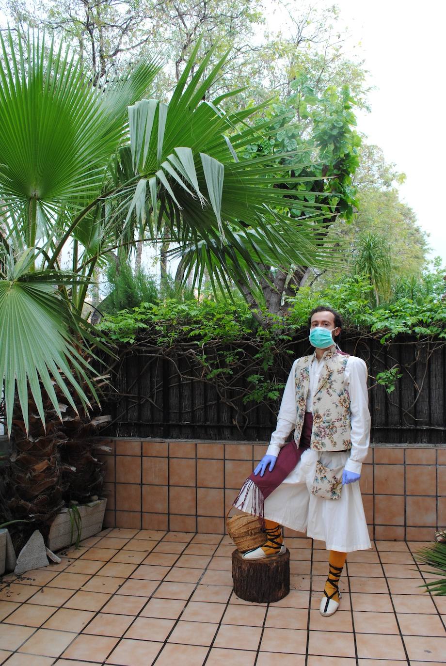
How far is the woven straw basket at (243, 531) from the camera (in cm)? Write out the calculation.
Opposite edges: (244, 514), (244, 553)
Actual span ~ 22.6 cm
Span in pixels = 553 - 514 = 39 px
Focal length ~ 490 px
Depth = focal length * actual span / span in pixels = 490 * 22.6 / 39 = 283.9 cm
